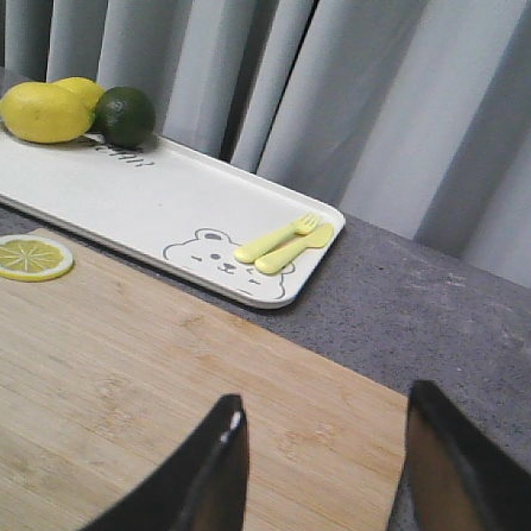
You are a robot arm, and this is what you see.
Prompt: Sideways distance, fingertips to the wooden board at pixel (80, 374)?
Response: I'd say 0.145 metres to the left.

Prompt: fingertips to the wooden board at pixel (80, 374), forward component along the approach axis only?
Response: The wooden board at pixel (80, 374) is 0.202 metres ahead.

